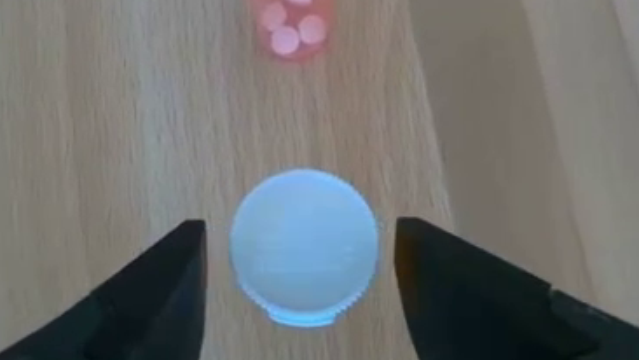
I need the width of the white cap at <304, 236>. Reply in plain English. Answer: The white cap at <304, 236> is approximately 2.6 centimeters in width.
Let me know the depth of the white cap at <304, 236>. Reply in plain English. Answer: In this image, the depth of the white cap at <304, 236> is roughly 9.9 centimeters.
